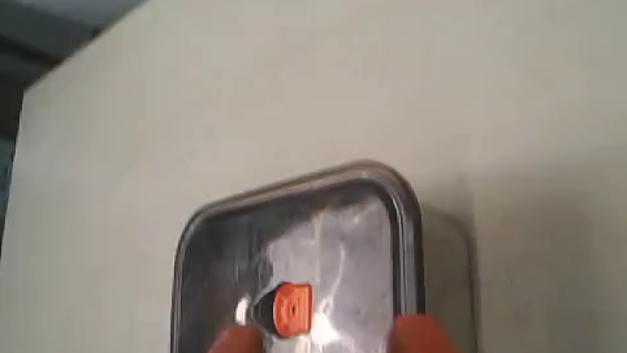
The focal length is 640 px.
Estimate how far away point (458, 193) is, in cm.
40.6
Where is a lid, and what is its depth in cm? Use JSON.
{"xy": [302, 302], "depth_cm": 36.3}
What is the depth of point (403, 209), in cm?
32.9
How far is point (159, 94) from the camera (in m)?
0.734
